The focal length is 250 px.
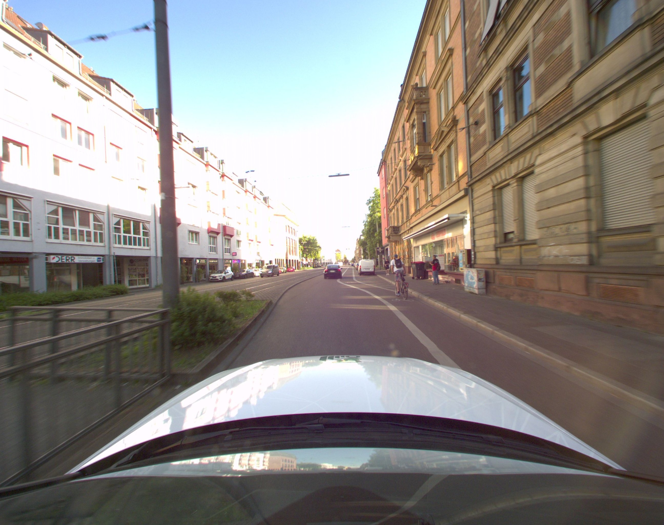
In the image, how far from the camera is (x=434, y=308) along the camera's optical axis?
845 cm

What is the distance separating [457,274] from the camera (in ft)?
43.8

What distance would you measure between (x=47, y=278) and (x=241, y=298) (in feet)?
55.2

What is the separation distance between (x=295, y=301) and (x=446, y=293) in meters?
6.49

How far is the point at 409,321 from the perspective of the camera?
6636 mm

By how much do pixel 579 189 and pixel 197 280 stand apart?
33.7 metres

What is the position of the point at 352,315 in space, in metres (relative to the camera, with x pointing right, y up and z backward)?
(0.48, -1.61, -7.49)

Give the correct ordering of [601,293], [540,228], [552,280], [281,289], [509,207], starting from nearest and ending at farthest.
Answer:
1. [601,293]
2. [552,280]
3. [540,228]
4. [509,207]
5. [281,289]

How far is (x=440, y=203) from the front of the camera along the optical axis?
48.8ft

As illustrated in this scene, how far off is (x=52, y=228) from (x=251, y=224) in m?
31.7

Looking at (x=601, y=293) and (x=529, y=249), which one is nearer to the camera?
(x=601, y=293)

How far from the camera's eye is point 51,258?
16.1 metres

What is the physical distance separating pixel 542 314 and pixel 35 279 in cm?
2506

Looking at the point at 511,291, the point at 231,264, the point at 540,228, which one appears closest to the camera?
the point at 540,228

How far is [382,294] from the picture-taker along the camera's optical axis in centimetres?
1237

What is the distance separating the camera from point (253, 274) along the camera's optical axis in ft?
139

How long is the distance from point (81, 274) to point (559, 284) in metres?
30.6

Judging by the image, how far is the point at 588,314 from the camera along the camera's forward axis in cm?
564

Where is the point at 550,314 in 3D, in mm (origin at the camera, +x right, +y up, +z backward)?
(5285, -1300, -6149)

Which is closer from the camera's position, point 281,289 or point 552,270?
point 552,270

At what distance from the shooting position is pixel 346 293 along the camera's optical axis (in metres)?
13.3

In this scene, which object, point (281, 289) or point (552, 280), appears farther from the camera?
point (281, 289)

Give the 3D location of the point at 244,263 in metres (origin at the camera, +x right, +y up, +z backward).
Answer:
(-18.23, -0.49, -49.36)
